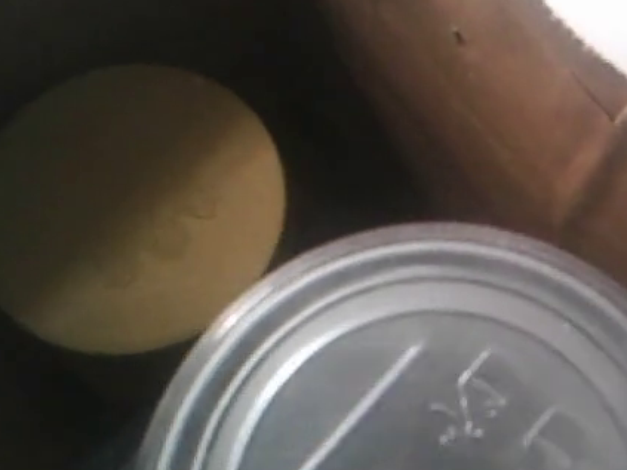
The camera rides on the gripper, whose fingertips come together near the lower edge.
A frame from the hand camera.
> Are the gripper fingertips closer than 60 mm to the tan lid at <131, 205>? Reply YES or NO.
NO
